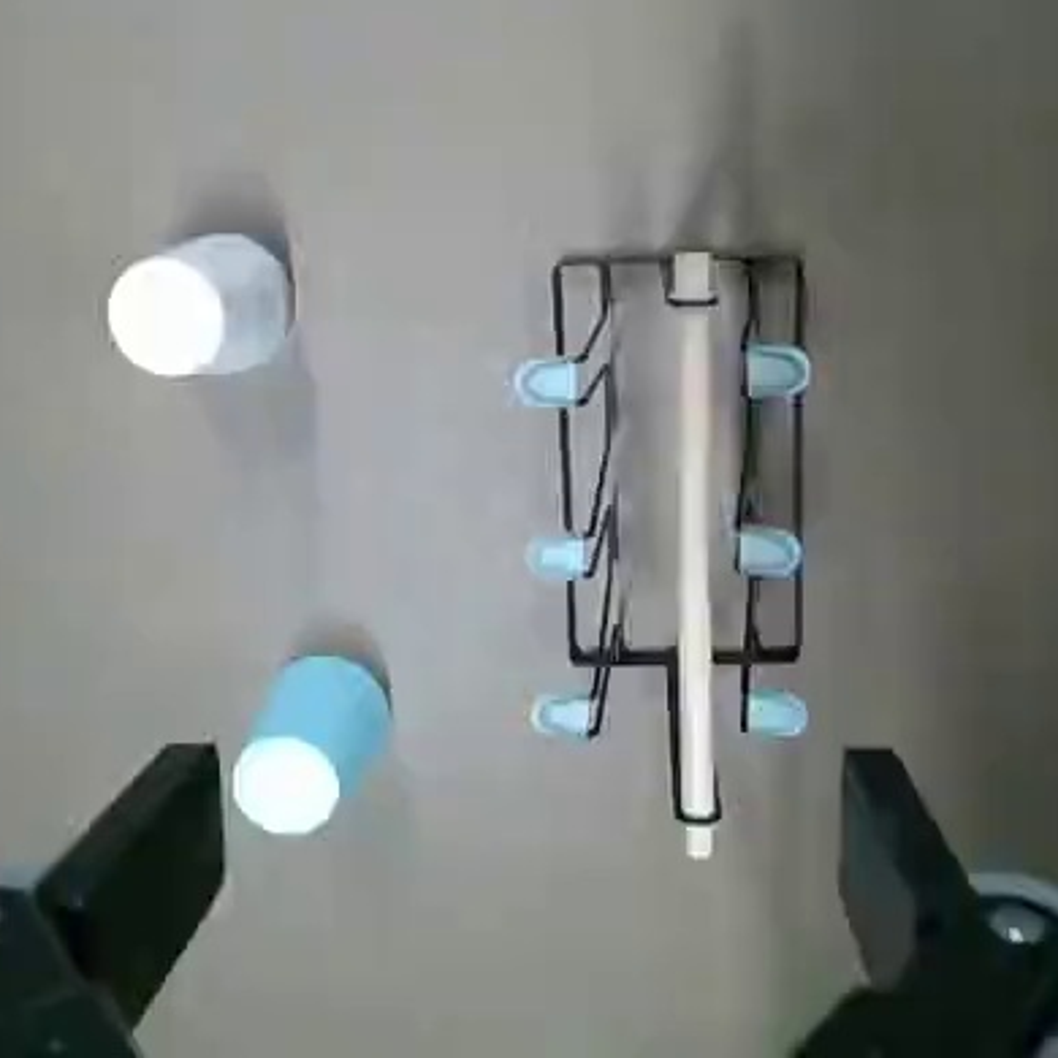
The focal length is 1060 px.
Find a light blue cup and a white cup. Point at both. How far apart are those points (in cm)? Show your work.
Light blue cup: pixel (321, 733), depth ≈ 54.1 cm
White cup: pixel (199, 310), depth ≈ 49.6 cm
Offset across the image ≈ 21.8 cm
Depth offset = 54.1 - 49.6 = 4.5 cm
Straight-line distance = sqrt(offset across the image^2 + depth offset^2) = sqrt(21.8^2 + 4.5^2) = 22.3 cm
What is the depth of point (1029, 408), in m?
0.575
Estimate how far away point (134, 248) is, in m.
0.576
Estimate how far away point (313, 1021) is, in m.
0.656
